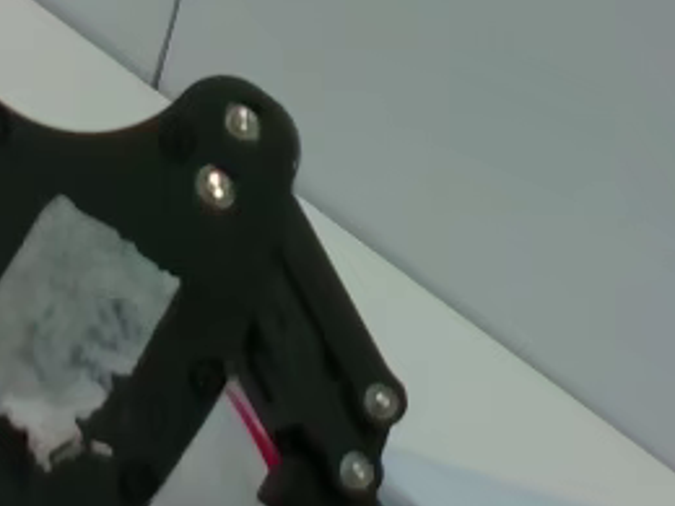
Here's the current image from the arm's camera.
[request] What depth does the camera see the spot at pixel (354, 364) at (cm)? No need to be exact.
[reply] about 24 centimeters
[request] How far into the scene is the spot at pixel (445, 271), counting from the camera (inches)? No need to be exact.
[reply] about 22 inches
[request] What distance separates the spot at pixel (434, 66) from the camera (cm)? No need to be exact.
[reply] about 53 centimeters
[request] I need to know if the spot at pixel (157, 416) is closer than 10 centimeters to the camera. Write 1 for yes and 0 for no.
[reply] 0
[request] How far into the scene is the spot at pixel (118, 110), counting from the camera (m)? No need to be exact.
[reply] about 0.60 meters
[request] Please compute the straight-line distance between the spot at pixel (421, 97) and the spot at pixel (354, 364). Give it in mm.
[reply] about 307 millimeters
